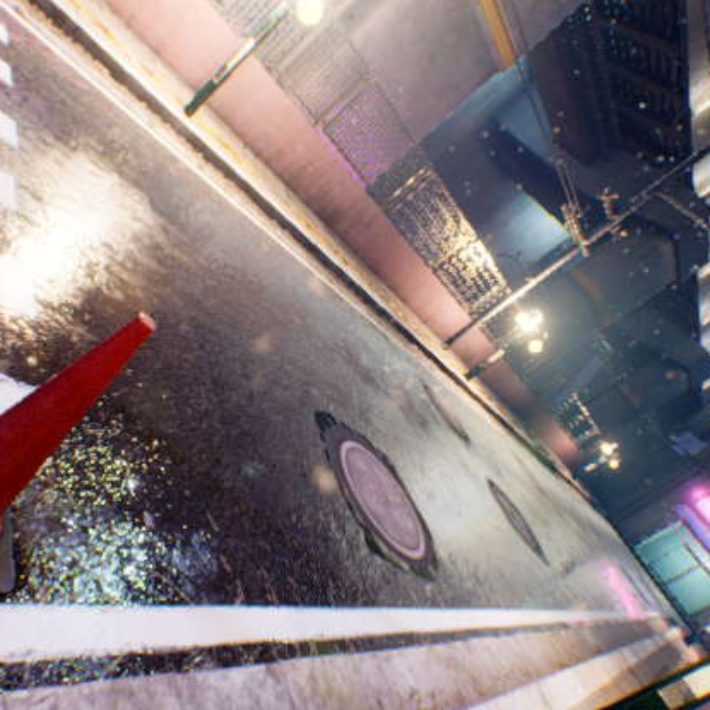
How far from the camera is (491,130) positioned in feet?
84.0

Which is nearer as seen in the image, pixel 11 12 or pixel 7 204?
pixel 7 204

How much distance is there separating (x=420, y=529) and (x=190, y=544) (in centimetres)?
277

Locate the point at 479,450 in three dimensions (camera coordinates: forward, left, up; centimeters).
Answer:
(1003, -222, -175)

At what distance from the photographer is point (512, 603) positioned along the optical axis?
538 centimetres

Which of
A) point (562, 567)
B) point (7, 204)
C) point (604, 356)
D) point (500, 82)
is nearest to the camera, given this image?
point (7, 204)

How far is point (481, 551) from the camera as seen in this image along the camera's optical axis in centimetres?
567

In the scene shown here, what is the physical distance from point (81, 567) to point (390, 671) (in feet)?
5.77

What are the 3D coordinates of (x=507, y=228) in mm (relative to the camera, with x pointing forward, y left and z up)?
(31090, -8296, 6958)

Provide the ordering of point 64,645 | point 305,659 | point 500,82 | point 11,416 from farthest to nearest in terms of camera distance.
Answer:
point 500,82
point 305,659
point 64,645
point 11,416

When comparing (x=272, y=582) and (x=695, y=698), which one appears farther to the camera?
(x=695, y=698)

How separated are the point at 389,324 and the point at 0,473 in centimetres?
960

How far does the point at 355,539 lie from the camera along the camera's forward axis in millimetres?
3396

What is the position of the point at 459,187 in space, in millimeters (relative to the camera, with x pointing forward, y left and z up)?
(27292, -4980, 8135)

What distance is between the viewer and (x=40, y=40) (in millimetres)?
4621

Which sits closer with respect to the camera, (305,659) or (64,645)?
(64,645)

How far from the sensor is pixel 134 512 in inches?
78.2

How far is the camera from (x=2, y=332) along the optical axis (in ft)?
6.61

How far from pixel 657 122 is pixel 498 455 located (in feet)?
44.6

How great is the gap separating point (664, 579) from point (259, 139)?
36.8 m

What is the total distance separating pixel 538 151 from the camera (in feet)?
76.5

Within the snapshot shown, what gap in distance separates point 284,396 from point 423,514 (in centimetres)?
182

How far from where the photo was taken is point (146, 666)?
1616 millimetres
